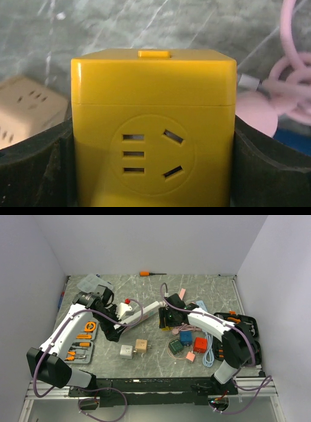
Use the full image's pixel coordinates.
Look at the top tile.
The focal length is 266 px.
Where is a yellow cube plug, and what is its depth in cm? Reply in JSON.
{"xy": [153, 132], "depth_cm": 9.5}
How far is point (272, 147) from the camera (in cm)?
8.3
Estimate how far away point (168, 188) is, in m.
0.10
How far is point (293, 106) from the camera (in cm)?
17.3
